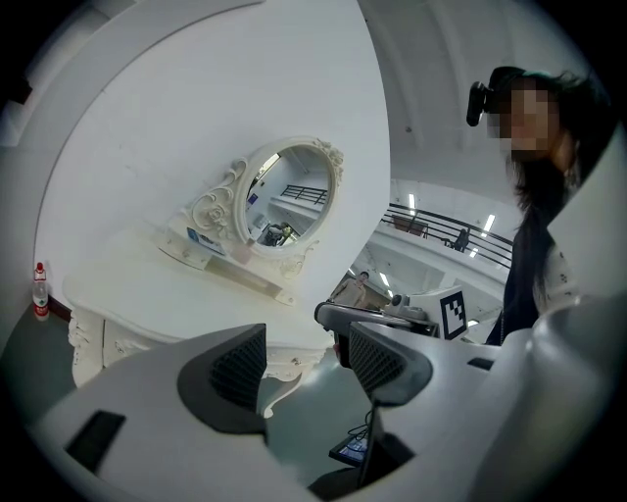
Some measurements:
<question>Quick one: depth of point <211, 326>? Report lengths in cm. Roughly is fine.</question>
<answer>29 cm.</answer>
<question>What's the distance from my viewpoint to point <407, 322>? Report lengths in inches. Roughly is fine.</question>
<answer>5 in.</answer>
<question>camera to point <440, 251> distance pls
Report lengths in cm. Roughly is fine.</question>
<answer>228 cm.</answer>
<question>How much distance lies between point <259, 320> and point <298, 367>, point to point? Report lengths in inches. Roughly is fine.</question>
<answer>12 in.</answer>
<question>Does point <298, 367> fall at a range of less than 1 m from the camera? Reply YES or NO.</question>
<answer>YES.</answer>
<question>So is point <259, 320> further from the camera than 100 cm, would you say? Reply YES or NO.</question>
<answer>NO.</answer>
